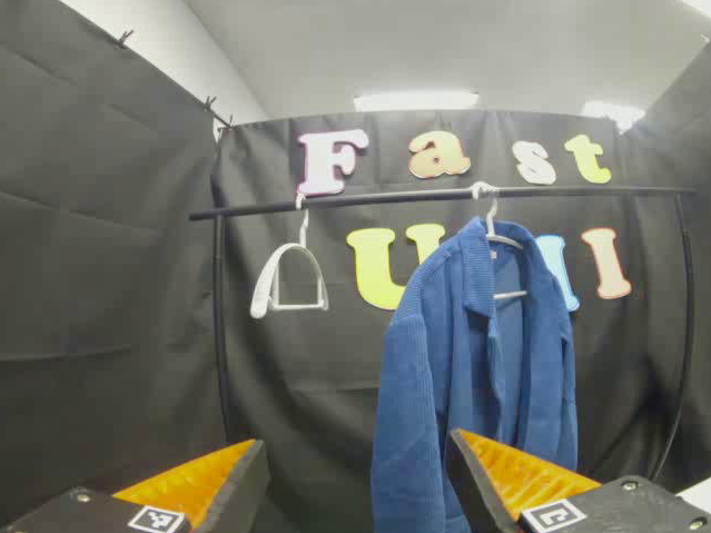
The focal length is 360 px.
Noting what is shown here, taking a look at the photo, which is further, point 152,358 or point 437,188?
point 437,188

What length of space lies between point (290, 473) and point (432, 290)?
98.9 centimetres

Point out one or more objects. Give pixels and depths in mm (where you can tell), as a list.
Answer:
- blue corduroy jacket [473,377]: 453 mm
- empty white hanger [290,283]
- black clothes rail [434,195]: 573 mm

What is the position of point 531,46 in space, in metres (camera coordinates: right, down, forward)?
(1.446, -2.008, 2.077)

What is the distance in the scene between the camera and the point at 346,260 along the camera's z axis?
49.89 inches

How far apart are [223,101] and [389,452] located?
2.58 m

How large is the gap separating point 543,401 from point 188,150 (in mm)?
1467

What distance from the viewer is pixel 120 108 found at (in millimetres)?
862

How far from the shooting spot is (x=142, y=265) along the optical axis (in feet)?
3.13

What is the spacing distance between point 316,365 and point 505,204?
955mm

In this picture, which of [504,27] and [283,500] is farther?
[504,27]

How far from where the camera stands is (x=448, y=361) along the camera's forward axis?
1.455ft

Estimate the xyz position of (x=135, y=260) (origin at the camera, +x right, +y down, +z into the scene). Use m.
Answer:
(-0.662, -0.015, 0.922)

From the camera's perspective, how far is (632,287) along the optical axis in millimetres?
1067

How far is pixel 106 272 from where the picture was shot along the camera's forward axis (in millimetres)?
810

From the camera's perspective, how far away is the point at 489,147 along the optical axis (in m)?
1.36

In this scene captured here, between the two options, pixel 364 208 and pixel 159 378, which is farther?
pixel 364 208

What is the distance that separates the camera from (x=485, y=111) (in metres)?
1.43
